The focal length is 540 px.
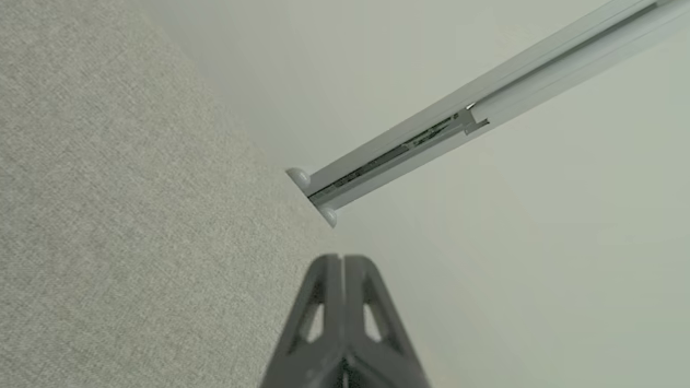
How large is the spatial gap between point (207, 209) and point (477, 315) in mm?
705

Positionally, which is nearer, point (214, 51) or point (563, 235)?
point (214, 51)

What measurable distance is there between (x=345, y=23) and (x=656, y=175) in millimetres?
494

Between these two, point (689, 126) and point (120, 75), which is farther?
point (689, 126)

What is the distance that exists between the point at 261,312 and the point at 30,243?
0.443 ft

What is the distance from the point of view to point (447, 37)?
2.289ft

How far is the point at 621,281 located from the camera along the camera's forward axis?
85.5 centimetres

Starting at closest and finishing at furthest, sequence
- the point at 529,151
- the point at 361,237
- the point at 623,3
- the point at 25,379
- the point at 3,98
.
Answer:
the point at 25,379
the point at 3,98
the point at 623,3
the point at 529,151
the point at 361,237

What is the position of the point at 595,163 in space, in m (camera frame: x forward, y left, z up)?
(0.758, -0.360, 0.045)

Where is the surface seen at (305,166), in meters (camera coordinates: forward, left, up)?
(0.806, 0.057, 0.041)

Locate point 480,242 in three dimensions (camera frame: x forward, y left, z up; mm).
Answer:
(836, -216, -75)

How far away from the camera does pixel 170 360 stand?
22.9 centimetres

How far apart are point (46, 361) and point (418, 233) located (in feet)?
2.27

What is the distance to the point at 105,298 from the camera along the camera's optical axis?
21.6cm

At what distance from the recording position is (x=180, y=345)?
0.782 ft

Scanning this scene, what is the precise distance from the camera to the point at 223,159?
1.195 feet

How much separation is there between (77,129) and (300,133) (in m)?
0.53

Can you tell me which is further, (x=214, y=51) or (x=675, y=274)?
(x=675, y=274)

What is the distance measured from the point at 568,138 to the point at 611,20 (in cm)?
16.0

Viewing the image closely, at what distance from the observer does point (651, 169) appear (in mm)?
756

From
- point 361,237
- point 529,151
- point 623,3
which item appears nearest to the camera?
point 623,3

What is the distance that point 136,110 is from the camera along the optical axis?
0.993ft

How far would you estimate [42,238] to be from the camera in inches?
8.10
